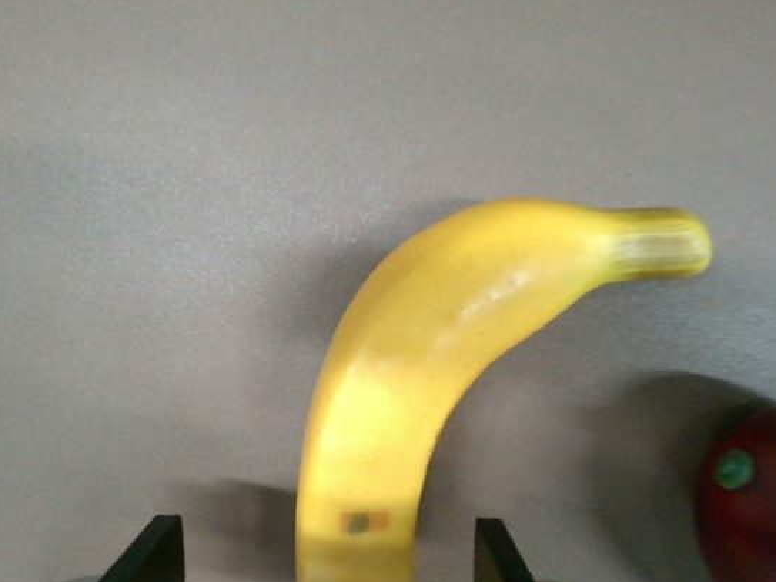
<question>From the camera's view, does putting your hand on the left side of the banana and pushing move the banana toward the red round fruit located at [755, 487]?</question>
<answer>Yes</answer>
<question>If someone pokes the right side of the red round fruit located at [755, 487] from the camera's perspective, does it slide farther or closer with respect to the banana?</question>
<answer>Closer</answer>
